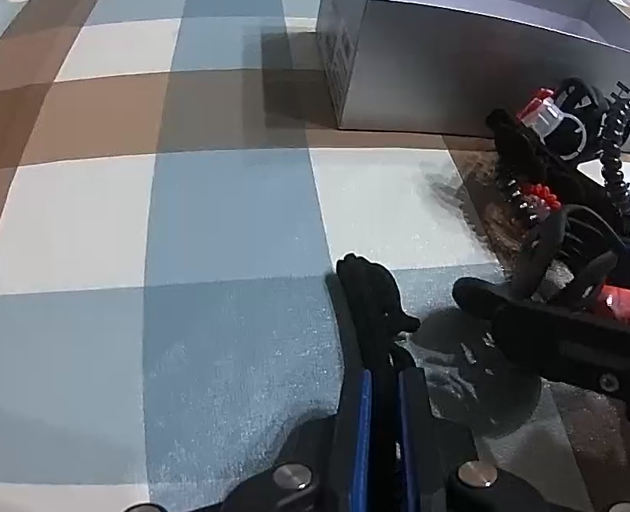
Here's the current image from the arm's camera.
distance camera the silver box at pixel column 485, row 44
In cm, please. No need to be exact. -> 18 cm
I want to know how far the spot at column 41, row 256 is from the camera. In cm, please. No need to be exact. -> 15 cm
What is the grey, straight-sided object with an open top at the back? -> A box
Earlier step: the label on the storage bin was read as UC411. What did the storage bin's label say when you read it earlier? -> UC411
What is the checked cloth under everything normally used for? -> Covering a table
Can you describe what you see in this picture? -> Your dark gripper with blue-edged jaws is over a blue, white and brown checked cloth, with dark hair ties or similar black items to the right and a grey box behind them.
